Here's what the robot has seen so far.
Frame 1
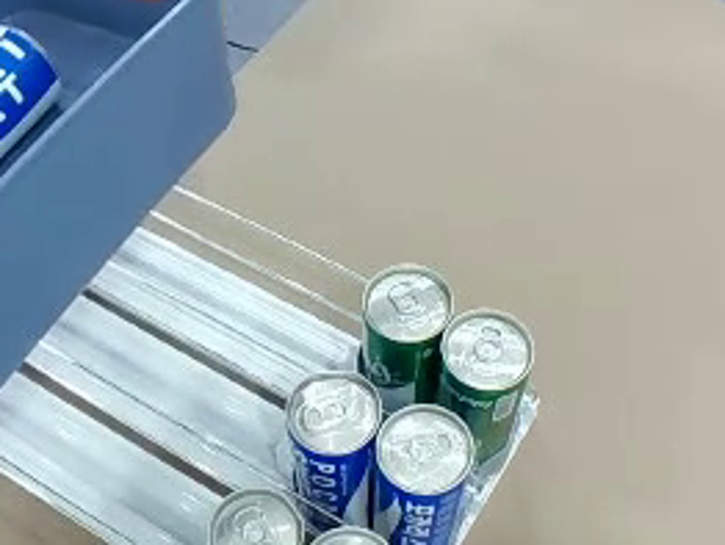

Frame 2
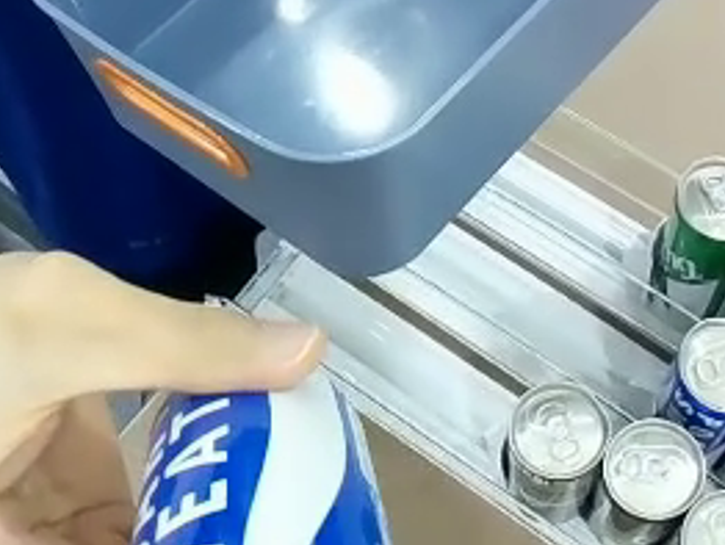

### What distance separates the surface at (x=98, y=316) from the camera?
23.0cm

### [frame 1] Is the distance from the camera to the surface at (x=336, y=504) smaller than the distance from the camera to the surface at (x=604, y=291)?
yes

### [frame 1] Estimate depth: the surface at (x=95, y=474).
64.9cm

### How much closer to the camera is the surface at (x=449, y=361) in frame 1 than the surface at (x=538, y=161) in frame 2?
16.3cm

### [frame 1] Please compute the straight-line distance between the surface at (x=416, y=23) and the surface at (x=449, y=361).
45.1cm

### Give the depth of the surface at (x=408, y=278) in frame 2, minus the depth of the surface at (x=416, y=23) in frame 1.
-22.7cm

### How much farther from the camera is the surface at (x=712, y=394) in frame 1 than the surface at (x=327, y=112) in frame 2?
23.6cm

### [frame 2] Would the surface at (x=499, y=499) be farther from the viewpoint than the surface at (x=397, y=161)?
yes

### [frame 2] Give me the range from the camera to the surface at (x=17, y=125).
61.8cm

